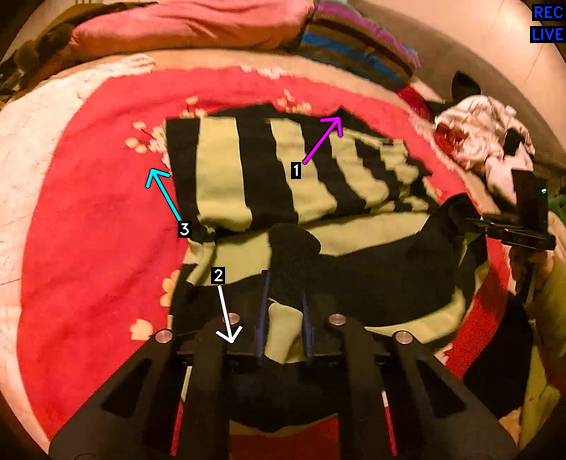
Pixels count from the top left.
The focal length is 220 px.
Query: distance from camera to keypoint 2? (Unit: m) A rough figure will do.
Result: roughly 0.07 m
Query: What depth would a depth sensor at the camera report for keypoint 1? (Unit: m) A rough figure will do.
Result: roughly 0.34 m
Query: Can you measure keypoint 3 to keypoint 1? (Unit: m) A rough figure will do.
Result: roughly 0.30 m
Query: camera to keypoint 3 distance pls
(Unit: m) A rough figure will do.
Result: roughly 0.19 m
